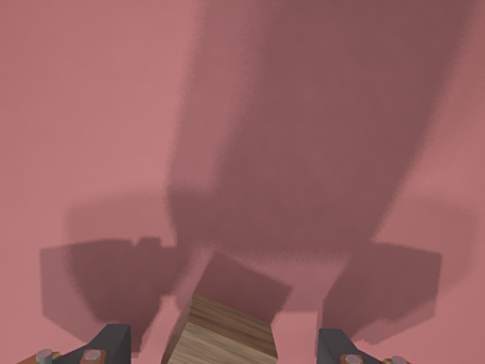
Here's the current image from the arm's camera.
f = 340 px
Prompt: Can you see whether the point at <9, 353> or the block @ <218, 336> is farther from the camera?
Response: point at <9, 353>

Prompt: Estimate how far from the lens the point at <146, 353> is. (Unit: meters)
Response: 0.142

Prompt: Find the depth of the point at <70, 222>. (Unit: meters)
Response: 0.132

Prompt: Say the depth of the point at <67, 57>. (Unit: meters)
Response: 0.123

